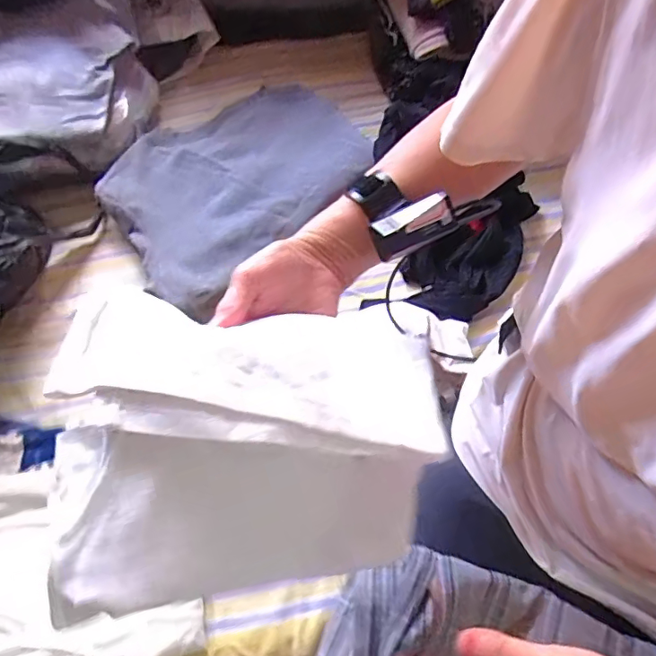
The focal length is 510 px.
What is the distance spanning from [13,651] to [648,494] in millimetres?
560

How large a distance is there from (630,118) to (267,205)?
1.896 ft

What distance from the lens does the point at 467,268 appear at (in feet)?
2.32

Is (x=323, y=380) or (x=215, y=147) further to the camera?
(x=215, y=147)

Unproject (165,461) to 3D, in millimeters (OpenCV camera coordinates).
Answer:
(-88, 72, 279)

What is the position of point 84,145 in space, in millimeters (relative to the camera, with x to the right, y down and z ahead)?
(-382, -287, 805)

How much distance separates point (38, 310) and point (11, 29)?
0.48 meters

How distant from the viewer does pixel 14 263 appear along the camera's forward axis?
27.24 inches

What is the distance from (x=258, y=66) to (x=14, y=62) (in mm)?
414

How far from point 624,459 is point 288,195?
23.15 inches

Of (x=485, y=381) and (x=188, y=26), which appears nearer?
(x=485, y=381)

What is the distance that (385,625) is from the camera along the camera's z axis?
43.9 centimetres

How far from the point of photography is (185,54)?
970 mm

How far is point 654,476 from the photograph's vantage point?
13.13 inches

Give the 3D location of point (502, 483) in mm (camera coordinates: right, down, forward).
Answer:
(168, 150, 486)

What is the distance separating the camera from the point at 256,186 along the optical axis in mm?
797

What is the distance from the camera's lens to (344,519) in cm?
32.2

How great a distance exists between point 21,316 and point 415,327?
575 mm

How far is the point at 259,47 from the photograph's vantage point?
102.1 centimetres

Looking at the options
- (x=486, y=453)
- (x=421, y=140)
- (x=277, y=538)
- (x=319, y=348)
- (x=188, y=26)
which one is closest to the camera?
(x=277, y=538)

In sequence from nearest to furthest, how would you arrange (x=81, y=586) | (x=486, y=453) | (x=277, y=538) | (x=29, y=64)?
(x=81, y=586) < (x=277, y=538) < (x=486, y=453) < (x=29, y=64)

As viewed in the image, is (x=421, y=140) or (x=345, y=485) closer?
(x=345, y=485)

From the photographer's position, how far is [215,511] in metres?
0.29
